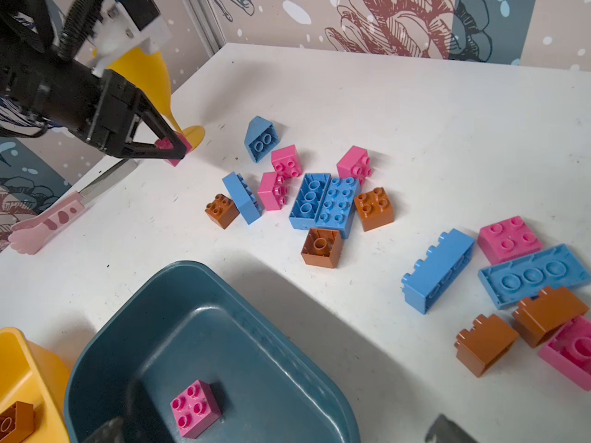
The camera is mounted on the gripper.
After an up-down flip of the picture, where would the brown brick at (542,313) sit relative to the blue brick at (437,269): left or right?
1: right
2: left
1
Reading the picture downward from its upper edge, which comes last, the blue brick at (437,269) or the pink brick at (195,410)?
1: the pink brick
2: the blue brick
1
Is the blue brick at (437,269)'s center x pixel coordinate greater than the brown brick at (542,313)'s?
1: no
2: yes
1
